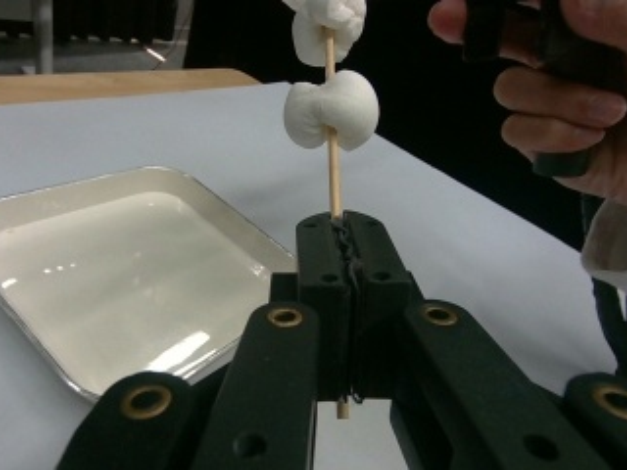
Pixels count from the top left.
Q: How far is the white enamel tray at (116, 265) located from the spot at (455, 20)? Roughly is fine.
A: That's roughly 22 cm.
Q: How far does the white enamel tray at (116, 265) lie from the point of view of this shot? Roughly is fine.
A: Approximately 24 cm.
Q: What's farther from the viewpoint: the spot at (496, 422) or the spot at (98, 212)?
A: It would be the spot at (98, 212).
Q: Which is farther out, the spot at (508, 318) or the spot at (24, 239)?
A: The spot at (508, 318), by depth.
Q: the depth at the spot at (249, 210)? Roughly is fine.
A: The depth is 33 cm.
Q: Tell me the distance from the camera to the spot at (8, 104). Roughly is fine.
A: Maybe 33 cm.
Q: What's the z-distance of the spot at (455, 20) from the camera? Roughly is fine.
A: It's about 20 cm away.
